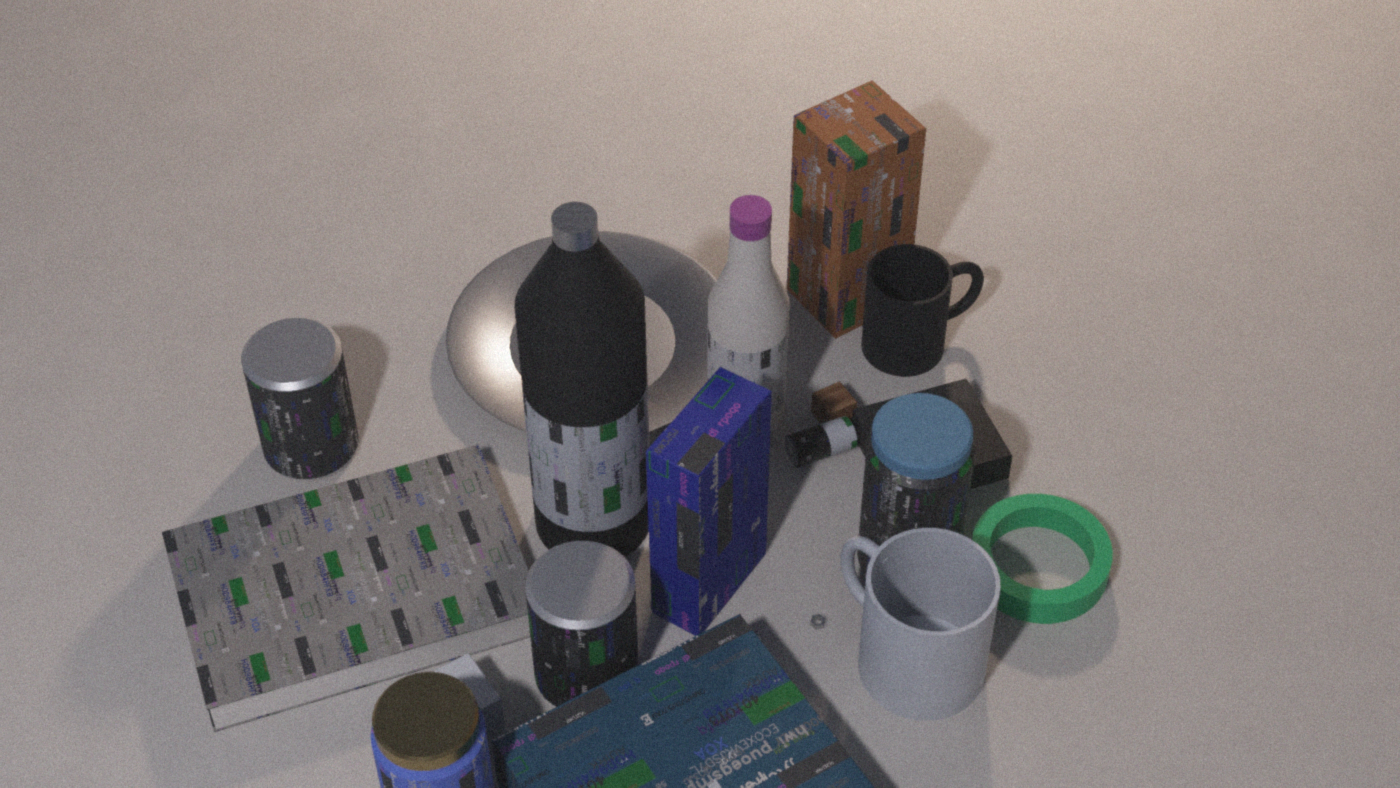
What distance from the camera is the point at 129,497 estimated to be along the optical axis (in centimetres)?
159.6

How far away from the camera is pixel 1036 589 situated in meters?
1.507

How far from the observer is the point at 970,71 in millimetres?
1932

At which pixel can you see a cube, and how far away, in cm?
[832, 403], 162.5 cm

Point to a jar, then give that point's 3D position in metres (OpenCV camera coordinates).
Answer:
(916, 469), at (0.147, 0.051, 1.424)

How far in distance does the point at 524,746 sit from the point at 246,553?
28.2 centimetres

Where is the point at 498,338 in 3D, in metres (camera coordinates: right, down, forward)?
(-0.163, -0.045, 1.697)

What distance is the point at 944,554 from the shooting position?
145.9cm

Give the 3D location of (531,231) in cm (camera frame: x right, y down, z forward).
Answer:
(-14.4, -13.9, 179.1)

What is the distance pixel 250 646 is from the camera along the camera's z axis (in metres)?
1.469

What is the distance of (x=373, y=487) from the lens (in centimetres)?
156.5

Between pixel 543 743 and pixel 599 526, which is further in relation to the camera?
pixel 599 526

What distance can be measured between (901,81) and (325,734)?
83.1 centimetres

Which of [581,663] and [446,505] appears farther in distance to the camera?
[446,505]

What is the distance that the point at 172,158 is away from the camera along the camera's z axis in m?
1.854

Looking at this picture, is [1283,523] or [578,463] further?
[1283,523]

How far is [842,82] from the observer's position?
192.2 cm

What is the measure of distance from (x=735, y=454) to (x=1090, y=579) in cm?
29.2

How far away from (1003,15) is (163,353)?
844 millimetres
